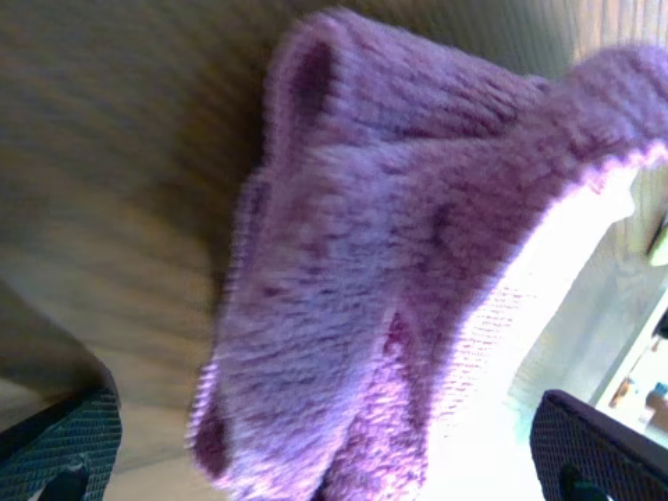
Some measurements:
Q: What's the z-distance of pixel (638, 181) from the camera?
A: roughly 35.8 cm
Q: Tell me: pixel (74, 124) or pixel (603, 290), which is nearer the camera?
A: pixel (74, 124)
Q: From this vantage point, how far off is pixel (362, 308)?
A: roughly 7.7 cm
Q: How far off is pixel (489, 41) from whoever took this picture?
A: roughly 13.6 cm
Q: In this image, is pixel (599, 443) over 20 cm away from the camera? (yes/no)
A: no
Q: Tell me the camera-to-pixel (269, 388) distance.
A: roughly 7.6 cm
